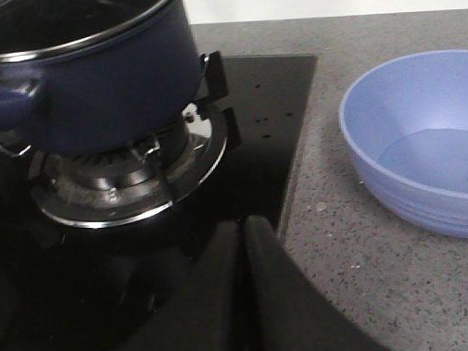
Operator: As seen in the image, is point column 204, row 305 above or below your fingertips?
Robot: In the image, point column 204, row 305 is below the fingertips.
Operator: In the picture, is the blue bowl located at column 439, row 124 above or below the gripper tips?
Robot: In the picture, the blue bowl located at column 439, row 124 is above the gripper tips.
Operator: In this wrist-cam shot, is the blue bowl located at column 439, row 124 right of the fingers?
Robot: yes
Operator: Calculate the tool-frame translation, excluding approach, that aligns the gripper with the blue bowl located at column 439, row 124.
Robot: You'd move 155 mm to the right and 50 mm down.
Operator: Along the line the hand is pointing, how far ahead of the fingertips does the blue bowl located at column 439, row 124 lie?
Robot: Roughly 233 mm ahead of the tips.
